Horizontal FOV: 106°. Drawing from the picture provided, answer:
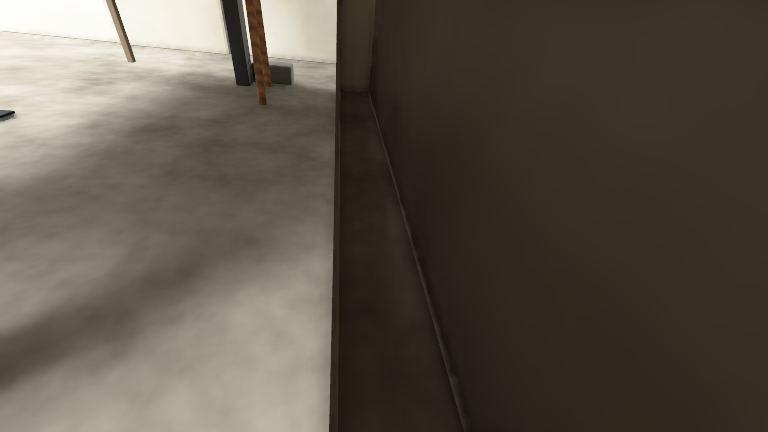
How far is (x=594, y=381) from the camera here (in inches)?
8.09

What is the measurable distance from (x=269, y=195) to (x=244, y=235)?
16.9 centimetres

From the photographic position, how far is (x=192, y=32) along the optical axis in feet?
7.081

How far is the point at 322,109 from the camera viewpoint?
1.438m

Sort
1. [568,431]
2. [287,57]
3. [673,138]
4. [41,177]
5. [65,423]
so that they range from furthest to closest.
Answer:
1. [287,57]
2. [41,177]
3. [65,423]
4. [568,431]
5. [673,138]

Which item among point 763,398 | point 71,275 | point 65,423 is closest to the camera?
point 763,398

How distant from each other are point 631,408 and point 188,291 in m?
0.609

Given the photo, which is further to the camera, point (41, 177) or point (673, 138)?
point (41, 177)

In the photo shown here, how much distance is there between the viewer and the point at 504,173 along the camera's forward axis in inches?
12.65

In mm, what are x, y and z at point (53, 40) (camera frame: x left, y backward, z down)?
(2271, -2018, -1206)

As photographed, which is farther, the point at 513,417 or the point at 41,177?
the point at 41,177

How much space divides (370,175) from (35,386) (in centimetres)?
78.2

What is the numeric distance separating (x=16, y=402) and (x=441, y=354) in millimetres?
566

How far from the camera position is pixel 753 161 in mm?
129

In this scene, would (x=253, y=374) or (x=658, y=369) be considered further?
(x=253, y=374)

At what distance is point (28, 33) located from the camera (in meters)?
2.094

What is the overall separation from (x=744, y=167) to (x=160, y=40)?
3.003 metres

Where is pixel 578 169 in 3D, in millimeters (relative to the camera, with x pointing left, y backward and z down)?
(-147, -222, -35)

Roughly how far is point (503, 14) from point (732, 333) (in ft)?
1.121

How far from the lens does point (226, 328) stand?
1.564 ft

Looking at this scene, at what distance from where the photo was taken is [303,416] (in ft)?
1.278

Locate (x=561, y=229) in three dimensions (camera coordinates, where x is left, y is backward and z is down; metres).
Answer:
(-0.144, -0.238, 0.011)

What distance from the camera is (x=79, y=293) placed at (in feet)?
1.636
